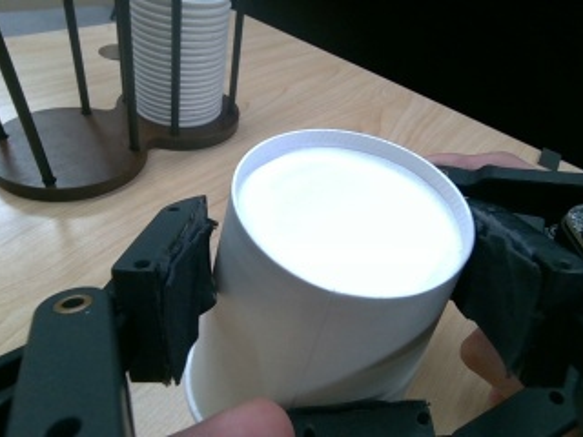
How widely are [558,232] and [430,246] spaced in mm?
62

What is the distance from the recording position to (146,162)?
0.307 metres

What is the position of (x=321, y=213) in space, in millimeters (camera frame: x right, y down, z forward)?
(7, -1, 91)

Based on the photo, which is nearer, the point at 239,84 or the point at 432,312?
the point at 432,312

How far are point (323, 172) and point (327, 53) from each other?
512mm

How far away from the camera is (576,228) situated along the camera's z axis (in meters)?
0.115

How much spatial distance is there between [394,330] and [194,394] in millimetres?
78

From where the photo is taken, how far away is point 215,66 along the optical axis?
0.316 metres

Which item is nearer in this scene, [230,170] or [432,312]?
[432,312]

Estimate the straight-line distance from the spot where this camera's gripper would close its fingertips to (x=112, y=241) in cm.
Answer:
17.7

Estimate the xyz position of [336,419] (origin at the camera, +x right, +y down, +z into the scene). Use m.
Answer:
(0.010, 0.044, 0.087)

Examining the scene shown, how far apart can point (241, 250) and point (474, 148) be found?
1.342 feet

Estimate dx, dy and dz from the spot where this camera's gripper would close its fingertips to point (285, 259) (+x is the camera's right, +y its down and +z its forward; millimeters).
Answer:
(-10, 1, -34)

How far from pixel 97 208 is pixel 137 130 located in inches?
2.58

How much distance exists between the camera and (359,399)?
91 millimetres

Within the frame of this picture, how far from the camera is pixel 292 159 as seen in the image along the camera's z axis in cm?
10.4

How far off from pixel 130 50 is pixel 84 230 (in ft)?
0.388

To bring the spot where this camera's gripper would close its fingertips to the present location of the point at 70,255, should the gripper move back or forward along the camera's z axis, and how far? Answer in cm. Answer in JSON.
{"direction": "forward", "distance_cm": 11.7}

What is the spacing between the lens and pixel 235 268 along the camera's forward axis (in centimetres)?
8.6

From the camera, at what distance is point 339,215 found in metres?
0.092

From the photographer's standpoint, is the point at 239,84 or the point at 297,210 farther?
the point at 239,84

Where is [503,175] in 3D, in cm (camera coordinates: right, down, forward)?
(7.4, -1.5, 13.7)

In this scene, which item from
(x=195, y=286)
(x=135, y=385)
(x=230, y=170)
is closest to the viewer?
(x=195, y=286)

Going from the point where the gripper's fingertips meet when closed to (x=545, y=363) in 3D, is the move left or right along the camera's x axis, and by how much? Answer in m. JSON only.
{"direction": "right", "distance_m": 0.039}

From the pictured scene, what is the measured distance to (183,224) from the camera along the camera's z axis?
3.43 inches

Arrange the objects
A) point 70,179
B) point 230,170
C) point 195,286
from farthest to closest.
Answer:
1. point 230,170
2. point 70,179
3. point 195,286

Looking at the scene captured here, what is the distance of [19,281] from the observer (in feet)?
0.697
